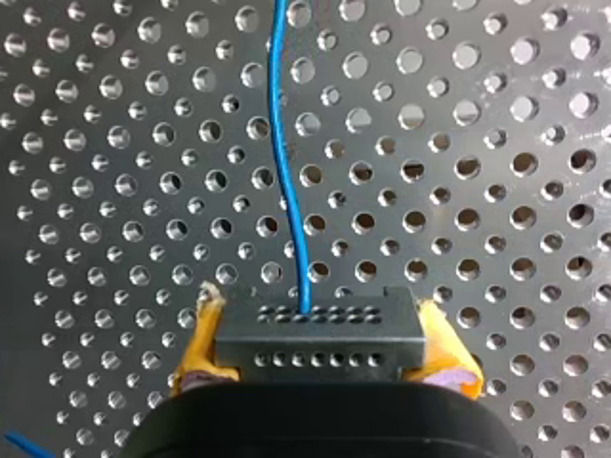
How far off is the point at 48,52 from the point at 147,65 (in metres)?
0.043

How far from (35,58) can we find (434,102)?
0.163m

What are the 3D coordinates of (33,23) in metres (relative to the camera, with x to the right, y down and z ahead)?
(-0.111, -0.083, 0.238)

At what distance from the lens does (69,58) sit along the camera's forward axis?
0.238m

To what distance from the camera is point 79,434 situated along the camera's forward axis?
0.912 ft

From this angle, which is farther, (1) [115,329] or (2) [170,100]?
(1) [115,329]

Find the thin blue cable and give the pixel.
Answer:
[289, 191]

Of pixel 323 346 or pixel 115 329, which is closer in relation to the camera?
pixel 323 346

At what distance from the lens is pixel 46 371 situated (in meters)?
0.273

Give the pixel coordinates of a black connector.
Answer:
(319, 334)

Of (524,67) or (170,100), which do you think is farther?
(170,100)

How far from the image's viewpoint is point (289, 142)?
0.750 ft

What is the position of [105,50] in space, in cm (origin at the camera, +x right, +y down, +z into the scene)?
(-8.0, -7.2, 23.5)

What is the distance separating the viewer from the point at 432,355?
11.2 cm

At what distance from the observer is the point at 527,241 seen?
0.220 metres

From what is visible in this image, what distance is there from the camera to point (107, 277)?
0.257m

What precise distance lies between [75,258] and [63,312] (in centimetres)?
2.7

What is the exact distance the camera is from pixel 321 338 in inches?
4.25

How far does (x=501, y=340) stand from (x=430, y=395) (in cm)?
16.6
